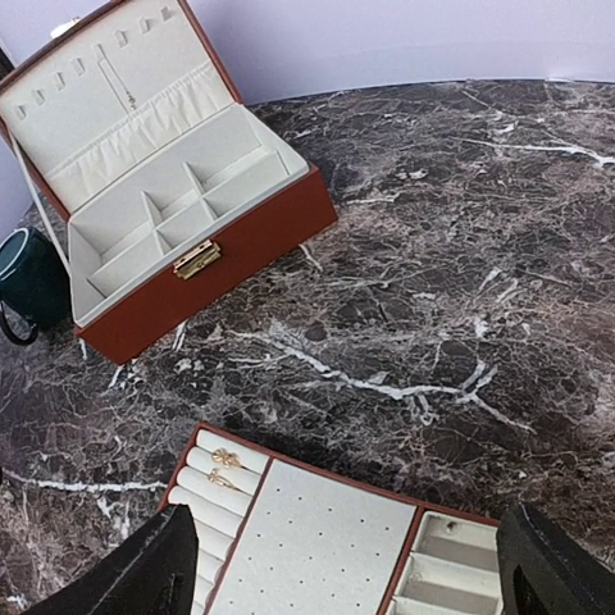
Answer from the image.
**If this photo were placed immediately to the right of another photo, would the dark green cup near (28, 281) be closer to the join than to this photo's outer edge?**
yes

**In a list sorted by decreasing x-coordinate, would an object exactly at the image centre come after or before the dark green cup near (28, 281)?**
before

